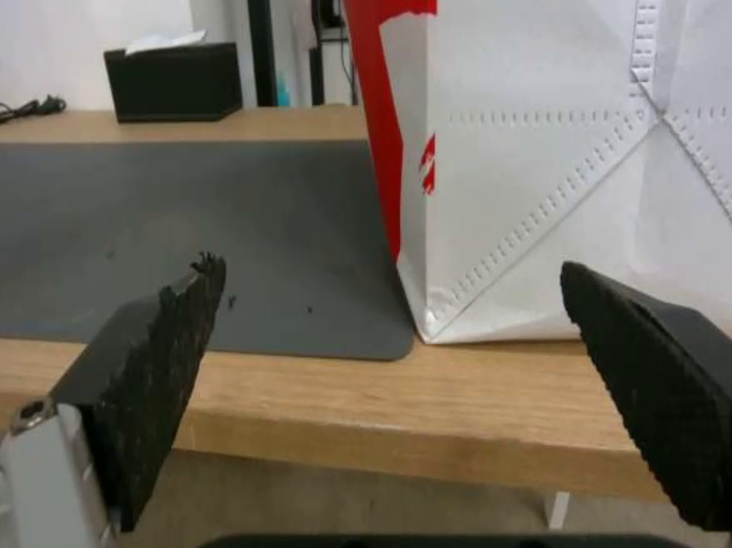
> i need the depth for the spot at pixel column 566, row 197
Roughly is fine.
23 cm
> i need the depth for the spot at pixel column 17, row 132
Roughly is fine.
71 cm
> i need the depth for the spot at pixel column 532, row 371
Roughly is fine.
25 cm
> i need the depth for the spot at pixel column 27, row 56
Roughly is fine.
84 cm
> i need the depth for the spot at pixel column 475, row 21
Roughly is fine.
20 cm
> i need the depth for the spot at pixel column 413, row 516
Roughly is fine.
107 cm
